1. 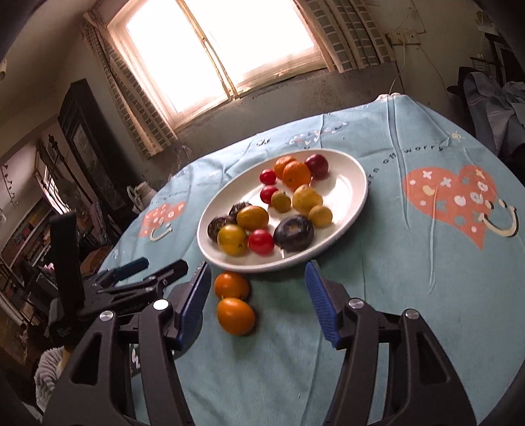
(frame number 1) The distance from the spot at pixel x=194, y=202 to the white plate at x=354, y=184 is 34.0 cm.
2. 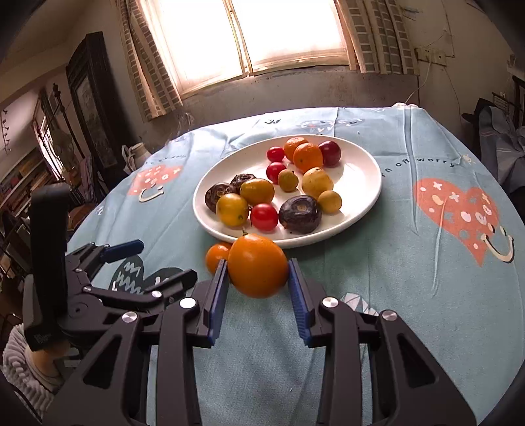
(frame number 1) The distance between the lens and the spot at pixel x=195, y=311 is 8.5 cm.
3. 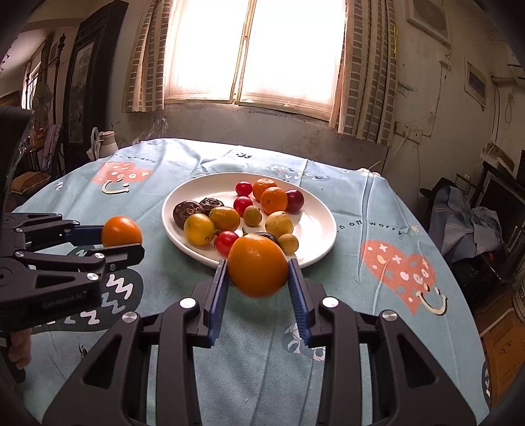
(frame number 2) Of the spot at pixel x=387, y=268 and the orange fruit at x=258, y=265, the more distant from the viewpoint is the spot at pixel x=387, y=268.
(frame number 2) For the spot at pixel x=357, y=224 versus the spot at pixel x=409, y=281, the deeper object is the spot at pixel x=357, y=224.
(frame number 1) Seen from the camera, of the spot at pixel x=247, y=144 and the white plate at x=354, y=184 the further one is the spot at pixel x=247, y=144.
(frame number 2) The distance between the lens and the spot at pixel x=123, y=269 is 23.8 cm.
